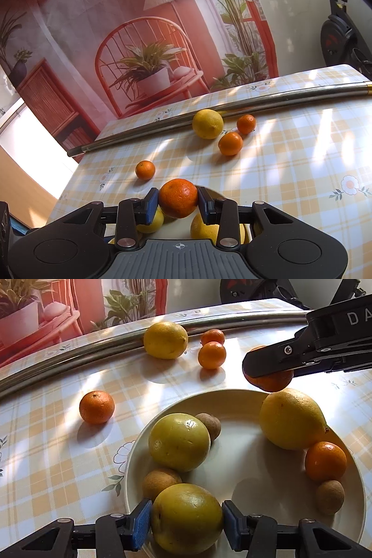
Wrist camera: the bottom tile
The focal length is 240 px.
From the lens, the yellow-green citrus near (186, 518) is about 12.2 centimeters away.
From the lens, the plate near (351, 519) is about 15.4 centimeters away.
The width across the yellow-green citrus near (186, 518) works out to 4.0 centimeters.
